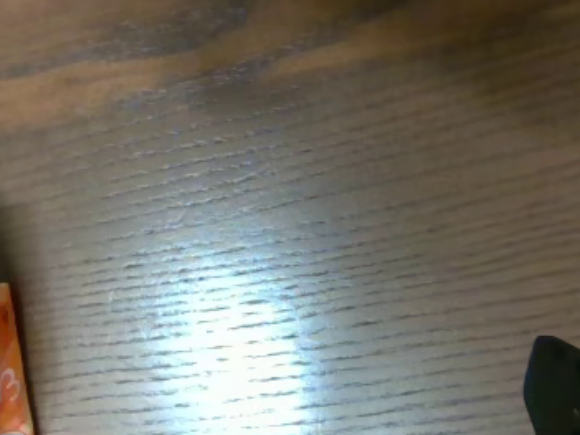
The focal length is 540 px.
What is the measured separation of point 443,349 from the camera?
0.17 m

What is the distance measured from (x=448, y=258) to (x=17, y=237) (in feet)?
0.46

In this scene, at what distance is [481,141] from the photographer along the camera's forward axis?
0.15 m

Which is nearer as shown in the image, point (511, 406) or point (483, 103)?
point (483, 103)

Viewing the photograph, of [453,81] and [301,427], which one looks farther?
[301,427]

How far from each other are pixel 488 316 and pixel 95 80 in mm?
139

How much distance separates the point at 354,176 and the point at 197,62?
0.186 feet

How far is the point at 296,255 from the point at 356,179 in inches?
1.18

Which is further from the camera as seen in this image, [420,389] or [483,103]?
[420,389]

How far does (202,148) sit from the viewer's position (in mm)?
160

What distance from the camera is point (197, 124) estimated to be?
0.16 m

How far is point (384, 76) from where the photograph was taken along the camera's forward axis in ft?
0.49

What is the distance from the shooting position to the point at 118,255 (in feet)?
0.57

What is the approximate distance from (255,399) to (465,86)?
0.392 feet

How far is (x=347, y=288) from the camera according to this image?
0.17 metres

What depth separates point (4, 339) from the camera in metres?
0.17

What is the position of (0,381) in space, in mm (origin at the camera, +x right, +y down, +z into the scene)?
(-96, 54, 170)

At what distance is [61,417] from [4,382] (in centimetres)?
3.0

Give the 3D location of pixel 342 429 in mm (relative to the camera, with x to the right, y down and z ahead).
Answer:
(17, 71, 185)

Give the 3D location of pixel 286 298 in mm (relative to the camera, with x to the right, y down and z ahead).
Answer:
(-1, 26, 172)

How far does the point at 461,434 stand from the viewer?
0.597ft
